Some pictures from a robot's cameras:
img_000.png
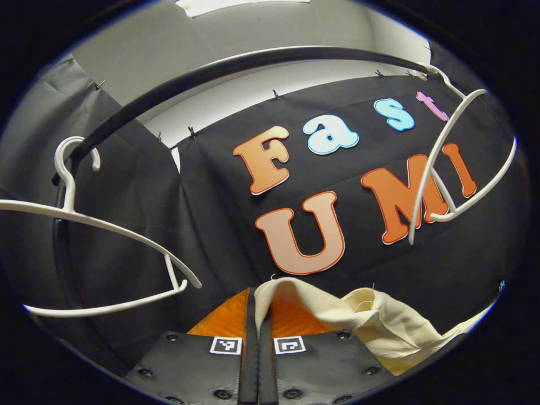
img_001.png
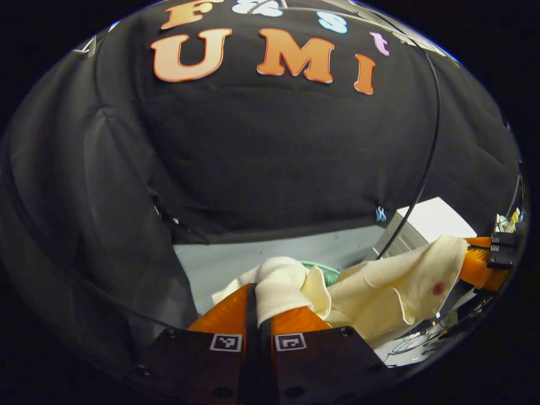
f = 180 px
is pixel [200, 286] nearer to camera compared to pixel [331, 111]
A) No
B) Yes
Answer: A)
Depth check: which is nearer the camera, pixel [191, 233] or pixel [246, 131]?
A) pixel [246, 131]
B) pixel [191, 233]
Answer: A)
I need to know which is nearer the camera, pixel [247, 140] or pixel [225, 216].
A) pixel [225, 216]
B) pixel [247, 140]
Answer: B)
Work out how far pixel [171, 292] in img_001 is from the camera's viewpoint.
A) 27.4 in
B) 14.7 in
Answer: A)
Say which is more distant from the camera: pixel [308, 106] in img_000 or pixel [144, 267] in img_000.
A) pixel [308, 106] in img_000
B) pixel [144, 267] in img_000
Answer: A)
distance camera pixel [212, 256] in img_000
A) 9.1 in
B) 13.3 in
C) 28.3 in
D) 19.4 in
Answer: C)
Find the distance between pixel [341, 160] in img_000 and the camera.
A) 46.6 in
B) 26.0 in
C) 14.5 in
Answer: B)
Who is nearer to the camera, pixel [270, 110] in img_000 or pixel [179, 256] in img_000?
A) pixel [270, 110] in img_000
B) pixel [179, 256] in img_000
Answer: B)
